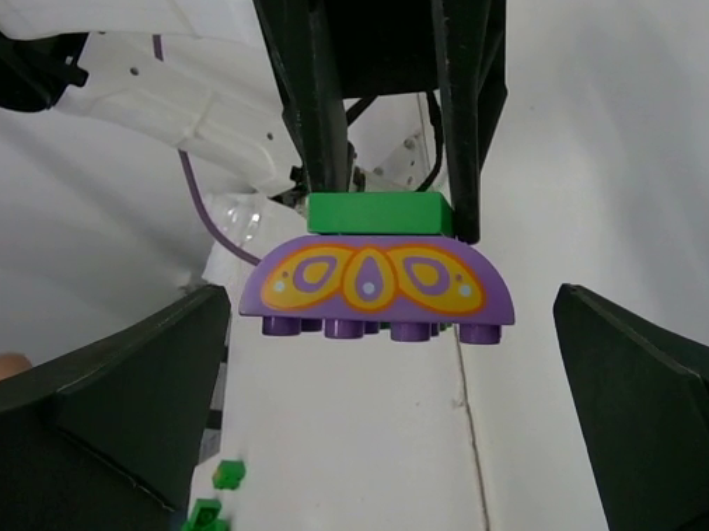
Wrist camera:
The purple brick located at x=374, y=280, left or right of the fingertips, and how much?

left by 0.3cm

